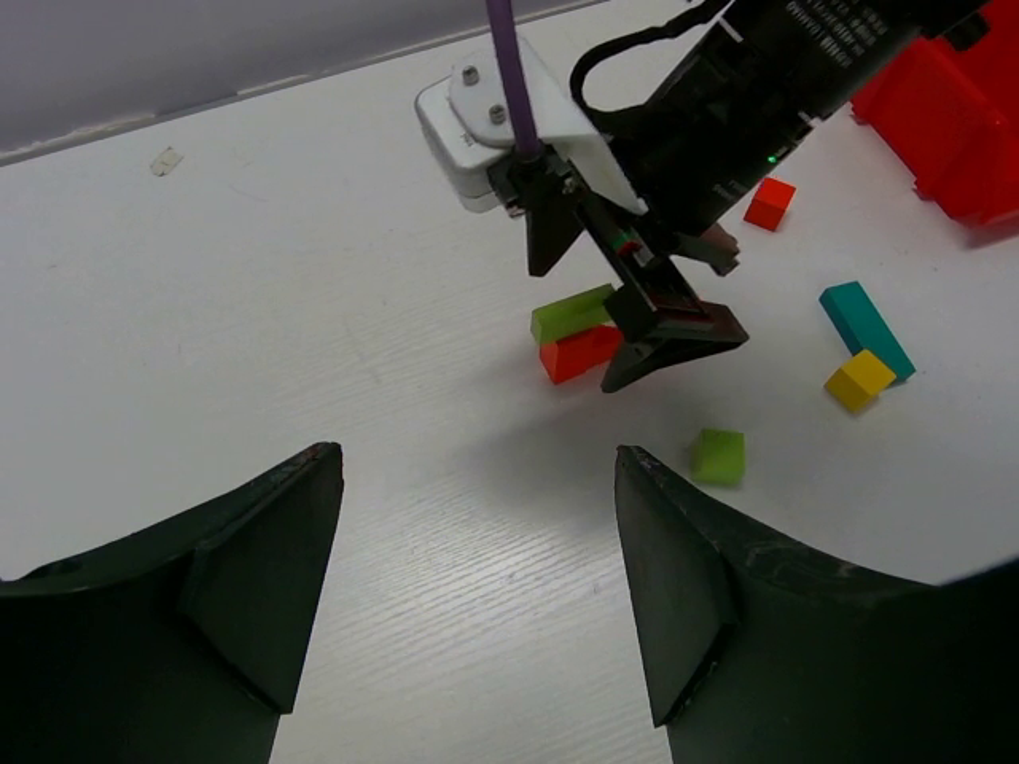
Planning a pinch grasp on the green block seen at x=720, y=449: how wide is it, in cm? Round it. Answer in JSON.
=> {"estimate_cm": 3}
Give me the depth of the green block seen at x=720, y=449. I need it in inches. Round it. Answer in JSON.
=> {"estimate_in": 14}
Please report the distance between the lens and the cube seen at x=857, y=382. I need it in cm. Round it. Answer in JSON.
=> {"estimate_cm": 39}
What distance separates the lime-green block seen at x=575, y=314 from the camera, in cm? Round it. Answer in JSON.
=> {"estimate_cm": 36}
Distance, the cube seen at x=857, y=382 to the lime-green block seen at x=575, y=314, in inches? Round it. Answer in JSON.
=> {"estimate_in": 7}
